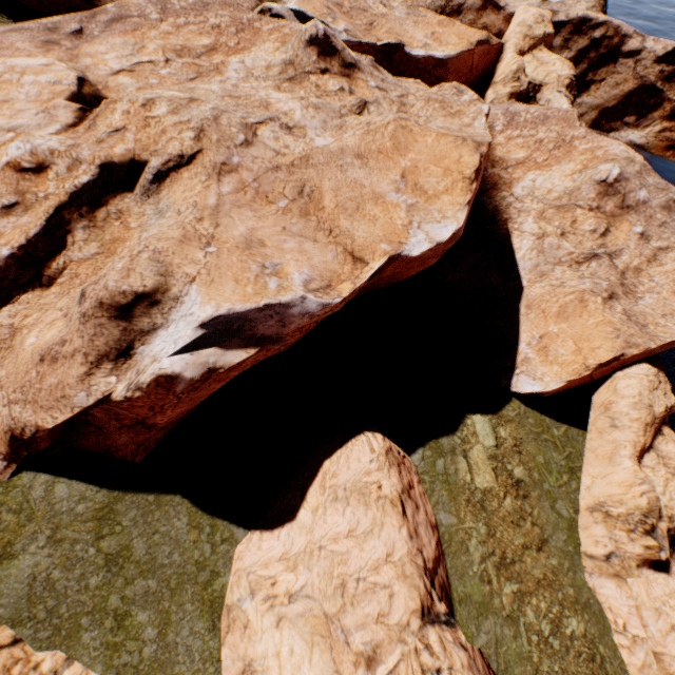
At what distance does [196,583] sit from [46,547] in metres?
5.45

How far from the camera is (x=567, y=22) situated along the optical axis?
4575 cm

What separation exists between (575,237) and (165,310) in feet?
101

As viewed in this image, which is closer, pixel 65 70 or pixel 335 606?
pixel 335 606

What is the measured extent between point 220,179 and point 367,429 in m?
15.0

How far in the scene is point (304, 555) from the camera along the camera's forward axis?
13.4 metres

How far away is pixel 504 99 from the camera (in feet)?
127

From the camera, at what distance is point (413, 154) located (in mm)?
20578

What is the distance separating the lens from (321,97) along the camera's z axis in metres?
26.4

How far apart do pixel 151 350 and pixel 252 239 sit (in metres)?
6.54

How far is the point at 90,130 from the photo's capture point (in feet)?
61.8

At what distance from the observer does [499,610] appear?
51.4 feet

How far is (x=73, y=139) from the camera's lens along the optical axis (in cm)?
1775

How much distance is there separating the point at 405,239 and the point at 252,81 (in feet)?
68.1

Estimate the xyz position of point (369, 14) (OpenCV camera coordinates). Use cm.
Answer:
(396, -3981, 4156)

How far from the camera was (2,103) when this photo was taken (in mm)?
19859

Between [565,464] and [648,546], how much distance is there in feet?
17.0

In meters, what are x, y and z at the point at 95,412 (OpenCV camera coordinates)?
(-9.39, 2.93, 13.09)

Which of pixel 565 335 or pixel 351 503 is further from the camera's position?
pixel 565 335

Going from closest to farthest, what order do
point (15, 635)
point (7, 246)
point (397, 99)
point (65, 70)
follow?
point (15, 635)
point (7, 246)
point (65, 70)
point (397, 99)

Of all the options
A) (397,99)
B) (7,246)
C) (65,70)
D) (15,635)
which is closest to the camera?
(15,635)

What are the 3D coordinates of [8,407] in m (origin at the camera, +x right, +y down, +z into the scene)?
(-12.44, 2.66, 12.78)

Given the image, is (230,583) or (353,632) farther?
(230,583)
